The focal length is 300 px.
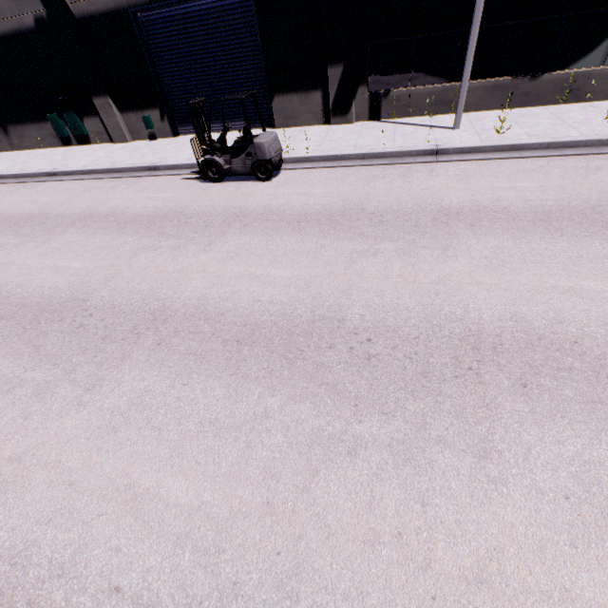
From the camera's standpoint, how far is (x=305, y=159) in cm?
1005

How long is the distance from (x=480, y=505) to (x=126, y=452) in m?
3.75

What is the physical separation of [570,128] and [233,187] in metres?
10.1

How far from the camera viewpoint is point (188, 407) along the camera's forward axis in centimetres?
389

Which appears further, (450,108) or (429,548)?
(450,108)

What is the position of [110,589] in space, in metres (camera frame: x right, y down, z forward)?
(-1.68, 2.49, 2.65)

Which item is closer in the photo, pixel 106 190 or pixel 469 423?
pixel 469 423

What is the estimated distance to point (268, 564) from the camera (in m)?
2.64

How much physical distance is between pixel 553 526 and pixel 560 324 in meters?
2.60

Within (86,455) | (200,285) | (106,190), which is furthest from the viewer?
(106,190)

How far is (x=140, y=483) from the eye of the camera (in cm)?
328

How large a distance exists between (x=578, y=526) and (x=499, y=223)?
5229 mm

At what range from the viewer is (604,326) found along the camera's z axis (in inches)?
158

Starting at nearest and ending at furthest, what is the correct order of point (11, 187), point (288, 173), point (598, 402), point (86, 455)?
point (598, 402)
point (86, 455)
point (288, 173)
point (11, 187)

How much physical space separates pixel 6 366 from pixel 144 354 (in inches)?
92.2

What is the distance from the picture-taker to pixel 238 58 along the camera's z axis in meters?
12.1

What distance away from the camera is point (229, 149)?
9.90 meters

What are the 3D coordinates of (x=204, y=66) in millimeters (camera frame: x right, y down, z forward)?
(-4100, -9828, 12555)

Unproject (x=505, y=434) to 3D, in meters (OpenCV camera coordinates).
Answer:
(2.11, 1.36, 3.18)

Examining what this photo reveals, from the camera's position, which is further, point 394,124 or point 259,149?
point 394,124

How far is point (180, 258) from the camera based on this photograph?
21.8ft

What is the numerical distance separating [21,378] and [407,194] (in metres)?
8.44

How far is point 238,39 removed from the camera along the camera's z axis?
11.7 meters
